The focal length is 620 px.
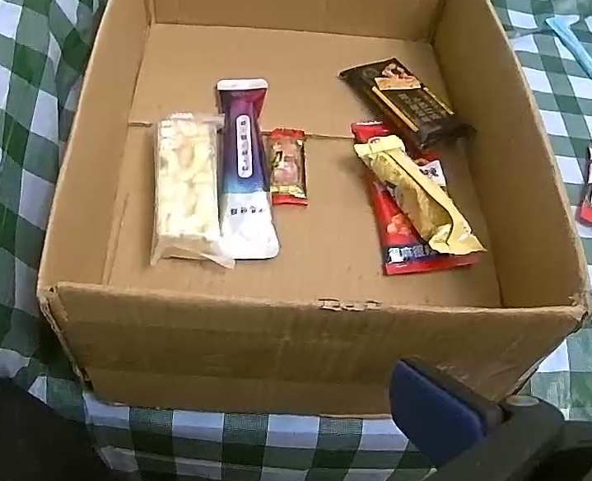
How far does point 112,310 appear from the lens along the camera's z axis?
0.871ft

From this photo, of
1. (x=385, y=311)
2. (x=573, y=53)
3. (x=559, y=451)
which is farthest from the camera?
(x=573, y=53)

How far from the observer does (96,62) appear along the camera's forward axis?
34.5 centimetres

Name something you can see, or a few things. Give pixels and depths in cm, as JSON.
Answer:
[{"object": "dark chocolate bar", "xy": [406, 99], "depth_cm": 44.9}, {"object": "open cardboard box", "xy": [311, 338], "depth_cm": 28.6}, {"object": "blue stick", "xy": [579, 49], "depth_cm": 58.1}]

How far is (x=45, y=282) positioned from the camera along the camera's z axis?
26.0cm

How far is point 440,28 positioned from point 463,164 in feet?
0.455

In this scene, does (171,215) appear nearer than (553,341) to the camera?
No

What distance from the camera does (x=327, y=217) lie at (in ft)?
1.361

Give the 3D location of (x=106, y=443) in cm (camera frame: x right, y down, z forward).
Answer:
(-12.3, 13.7, 38.0)

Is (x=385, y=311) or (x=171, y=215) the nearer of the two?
(x=385, y=311)

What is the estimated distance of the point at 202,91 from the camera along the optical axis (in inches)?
18.32

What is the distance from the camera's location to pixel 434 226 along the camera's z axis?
37.8 centimetres

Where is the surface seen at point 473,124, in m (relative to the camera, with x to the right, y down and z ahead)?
(0.135, -0.084, 0.440)

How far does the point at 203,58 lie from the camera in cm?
48.8

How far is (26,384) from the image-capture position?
35.0 centimetres

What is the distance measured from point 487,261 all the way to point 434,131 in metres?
0.100

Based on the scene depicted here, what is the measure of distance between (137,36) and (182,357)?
27.9cm

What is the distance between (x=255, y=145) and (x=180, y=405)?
0.184m
